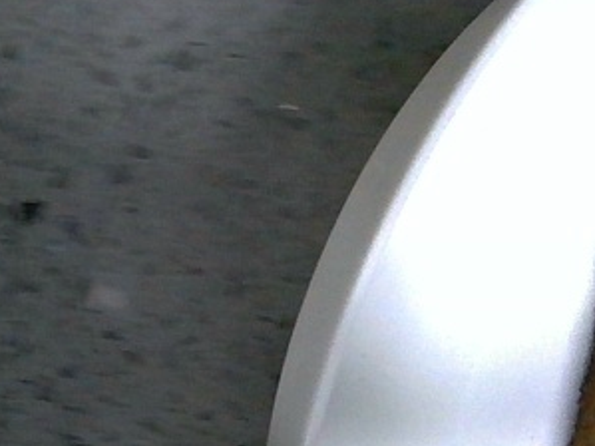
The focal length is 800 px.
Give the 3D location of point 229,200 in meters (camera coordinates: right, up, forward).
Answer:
(-0.010, 0.003, 0.119)

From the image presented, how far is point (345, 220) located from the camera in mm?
90

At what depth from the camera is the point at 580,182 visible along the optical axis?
0.430 ft

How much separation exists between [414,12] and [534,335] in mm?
54

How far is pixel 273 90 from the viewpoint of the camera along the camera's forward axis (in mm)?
122

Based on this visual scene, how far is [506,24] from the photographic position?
0.283 feet

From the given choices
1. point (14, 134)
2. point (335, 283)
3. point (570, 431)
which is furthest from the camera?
point (570, 431)

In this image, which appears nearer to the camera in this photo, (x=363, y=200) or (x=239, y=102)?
(x=363, y=200)

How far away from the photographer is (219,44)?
118 mm

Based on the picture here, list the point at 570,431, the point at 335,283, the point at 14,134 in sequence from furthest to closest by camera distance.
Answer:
the point at 570,431
the point at 14,134
the point at 335,283

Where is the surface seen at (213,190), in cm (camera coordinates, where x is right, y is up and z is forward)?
(-1.2, 0.5, 11.8)

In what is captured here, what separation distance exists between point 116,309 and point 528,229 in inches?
2.47

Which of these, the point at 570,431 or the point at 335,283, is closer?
the point at 335,283

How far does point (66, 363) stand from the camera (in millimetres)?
108

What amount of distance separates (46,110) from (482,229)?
64 millimetres

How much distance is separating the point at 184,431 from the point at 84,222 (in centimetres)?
3.5

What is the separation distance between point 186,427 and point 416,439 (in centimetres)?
3.4

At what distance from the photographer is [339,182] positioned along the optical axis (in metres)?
0.127

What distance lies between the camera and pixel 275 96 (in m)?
0.122

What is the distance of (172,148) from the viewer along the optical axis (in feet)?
0.376

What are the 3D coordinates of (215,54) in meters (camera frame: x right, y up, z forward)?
(-0.012, 0.024, 0.117)
